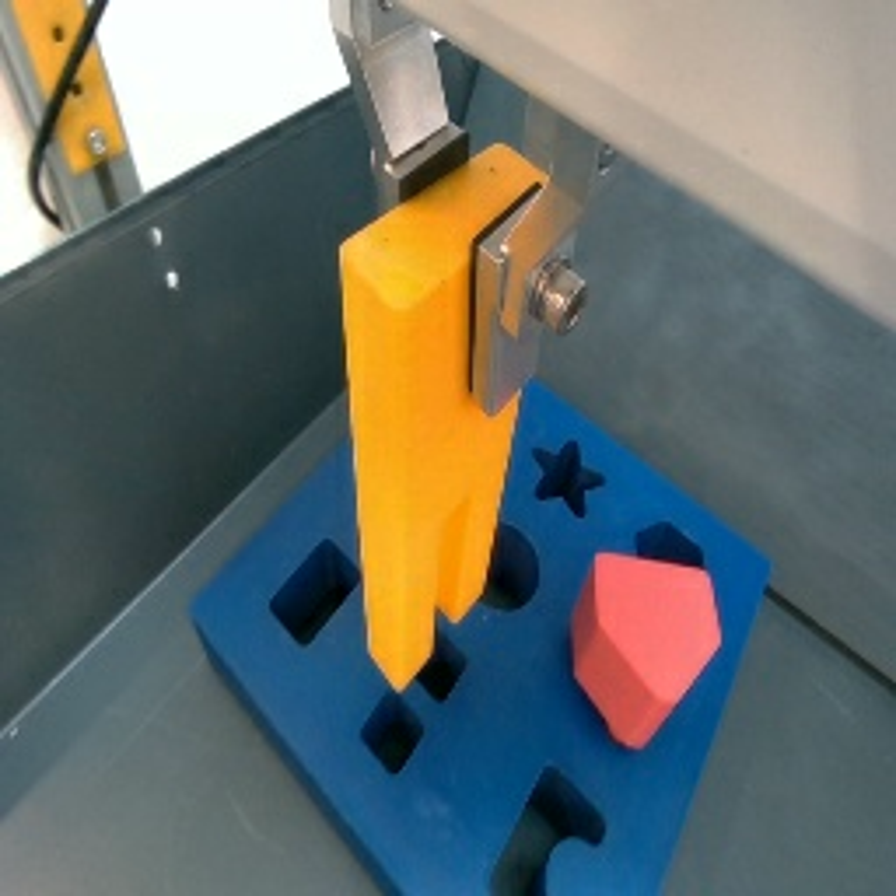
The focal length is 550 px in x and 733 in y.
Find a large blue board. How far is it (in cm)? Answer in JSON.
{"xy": [432, 782], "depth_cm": 24.0}
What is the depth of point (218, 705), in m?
0.30
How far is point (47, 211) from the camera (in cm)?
31.0
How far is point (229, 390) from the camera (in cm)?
34.6
